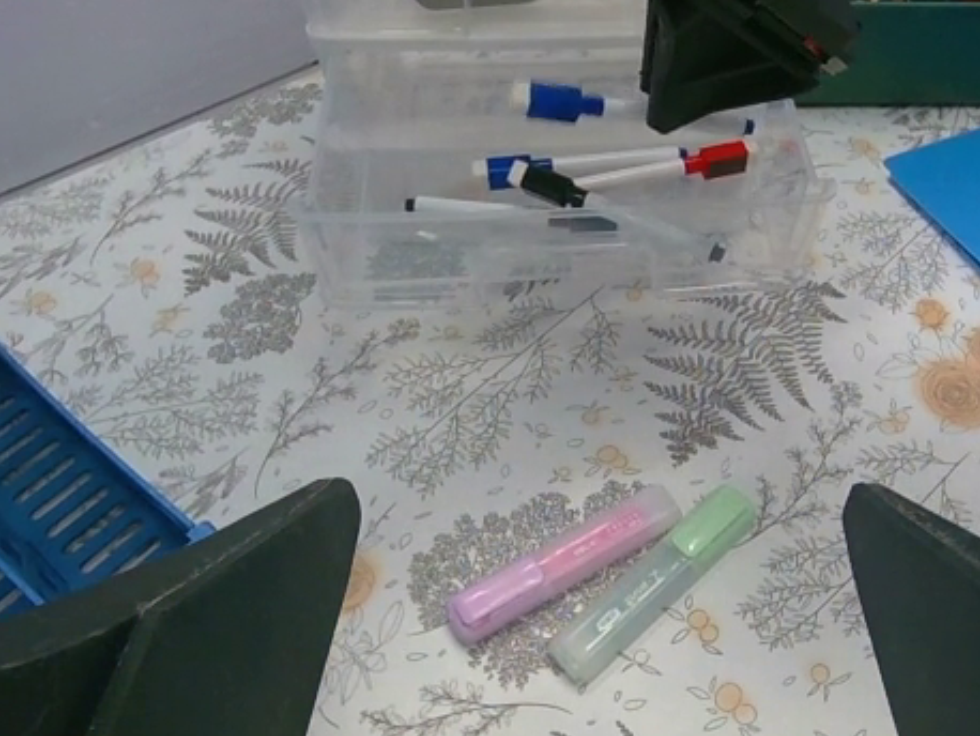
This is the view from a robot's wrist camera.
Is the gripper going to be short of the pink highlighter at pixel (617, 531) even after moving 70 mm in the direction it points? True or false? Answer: True.
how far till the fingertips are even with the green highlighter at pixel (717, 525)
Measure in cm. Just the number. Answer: 12.5
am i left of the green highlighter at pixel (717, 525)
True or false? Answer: True.
